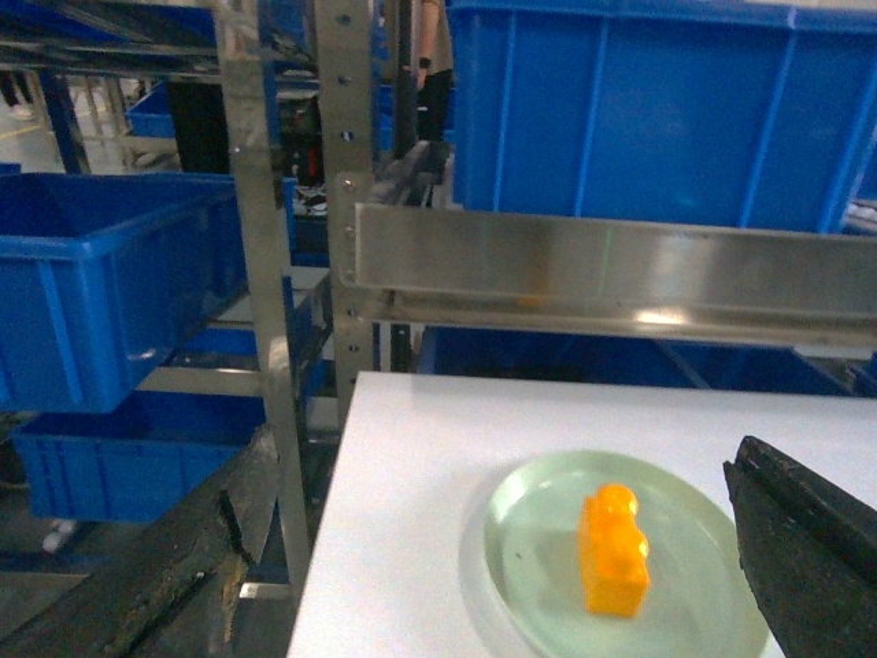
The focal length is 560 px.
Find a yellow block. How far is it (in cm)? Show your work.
Pixel: (613, 550)
Edges: (609, 484), (617, 615)
Size in the image = √((617 - 609)² + (615 - 484)²) = 131 px
Actual size ≈ 7.7 cm
Distance = focal length · actual size / size in the image = 560 · 7.7 / 131 = 32.9 cm
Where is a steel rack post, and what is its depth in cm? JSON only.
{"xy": [262, 274], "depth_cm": 59.0}
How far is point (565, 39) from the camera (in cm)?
39.1
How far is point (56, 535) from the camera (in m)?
0.91
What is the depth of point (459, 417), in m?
0.49
